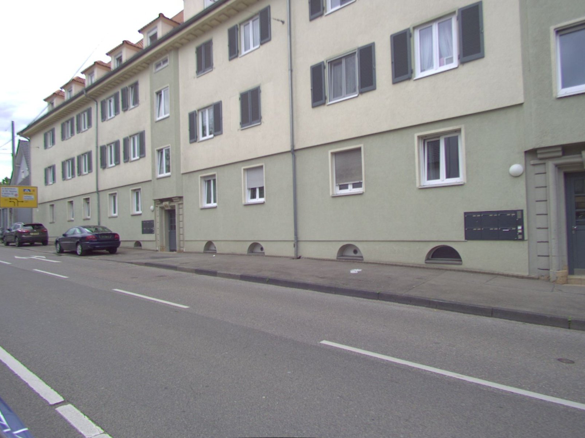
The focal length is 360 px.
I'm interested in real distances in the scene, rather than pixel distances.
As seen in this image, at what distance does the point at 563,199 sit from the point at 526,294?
2665 mm

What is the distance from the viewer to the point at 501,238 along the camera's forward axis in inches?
351

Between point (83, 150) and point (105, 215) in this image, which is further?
point (83, 150)

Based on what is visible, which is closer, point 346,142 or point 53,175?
point 346,142

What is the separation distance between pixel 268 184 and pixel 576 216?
29.8ft

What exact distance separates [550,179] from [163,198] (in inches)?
608

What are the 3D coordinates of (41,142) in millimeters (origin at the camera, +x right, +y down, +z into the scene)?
(-21138, -6264, 29906)

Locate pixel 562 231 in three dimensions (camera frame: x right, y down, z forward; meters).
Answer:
(5.93, 0.27, 8.24)

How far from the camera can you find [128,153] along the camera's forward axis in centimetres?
2040

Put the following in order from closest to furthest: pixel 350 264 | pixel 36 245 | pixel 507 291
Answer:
pixel 507 291
pixel 350 264
pixel 36 245

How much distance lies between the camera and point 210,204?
16.7 m

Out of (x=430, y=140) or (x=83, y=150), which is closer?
(x=430, y=140)

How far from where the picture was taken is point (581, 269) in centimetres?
833

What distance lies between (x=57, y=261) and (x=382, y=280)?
15.5 meters

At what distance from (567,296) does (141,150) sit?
62.2 feet

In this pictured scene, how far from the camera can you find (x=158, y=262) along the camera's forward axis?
1421cm

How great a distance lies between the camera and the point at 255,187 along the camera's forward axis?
1435cm

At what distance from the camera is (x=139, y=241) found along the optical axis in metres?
19.7

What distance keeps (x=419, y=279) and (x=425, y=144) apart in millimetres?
3868

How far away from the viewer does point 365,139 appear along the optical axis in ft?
36.7

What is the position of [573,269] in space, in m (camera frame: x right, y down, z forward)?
(6.27, 1.10, 8.40)

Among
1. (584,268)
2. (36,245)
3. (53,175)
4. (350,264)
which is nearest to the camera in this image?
(584,268)

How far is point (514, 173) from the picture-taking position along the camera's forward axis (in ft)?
28.9
